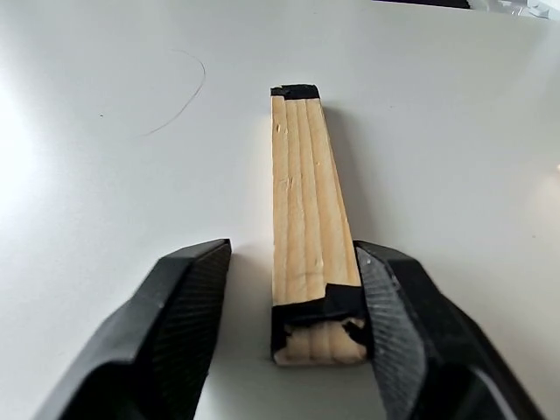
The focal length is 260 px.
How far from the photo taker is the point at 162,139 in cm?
14.7

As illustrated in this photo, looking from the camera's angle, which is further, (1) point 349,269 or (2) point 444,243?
(2) point 444,243

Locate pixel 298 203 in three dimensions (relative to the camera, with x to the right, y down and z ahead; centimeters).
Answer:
(0.5, -1.0, 10.3)

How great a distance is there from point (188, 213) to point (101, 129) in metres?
0.085

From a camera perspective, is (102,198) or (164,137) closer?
(102,198)

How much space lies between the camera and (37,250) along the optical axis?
0.104 metres

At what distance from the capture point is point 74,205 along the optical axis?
0.386ft

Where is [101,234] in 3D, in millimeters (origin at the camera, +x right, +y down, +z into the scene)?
(-76, 2, 109)

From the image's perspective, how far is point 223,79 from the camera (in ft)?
0.607

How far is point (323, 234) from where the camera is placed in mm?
94

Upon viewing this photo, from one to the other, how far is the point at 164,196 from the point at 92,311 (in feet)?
0.181

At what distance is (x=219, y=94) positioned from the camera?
0.175 meters

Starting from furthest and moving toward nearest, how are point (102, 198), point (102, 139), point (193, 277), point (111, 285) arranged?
point (102, 139) → point (102, 198) → point (111, 285) → point (193, 277)

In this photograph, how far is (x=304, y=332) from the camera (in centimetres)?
7.6

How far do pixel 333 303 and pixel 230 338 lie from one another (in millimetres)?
37

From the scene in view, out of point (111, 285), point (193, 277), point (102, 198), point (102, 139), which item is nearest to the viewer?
point (193, 277)

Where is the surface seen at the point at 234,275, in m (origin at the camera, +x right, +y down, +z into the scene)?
(-0.021, 0.018, 0.105)

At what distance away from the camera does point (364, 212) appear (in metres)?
0.125

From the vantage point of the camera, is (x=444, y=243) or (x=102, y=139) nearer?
(x=444, y=243)

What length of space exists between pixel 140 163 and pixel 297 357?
12.1 cm

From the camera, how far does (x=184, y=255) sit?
0.072 metres

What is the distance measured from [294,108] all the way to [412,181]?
72 mm

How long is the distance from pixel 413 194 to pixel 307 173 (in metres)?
0.055
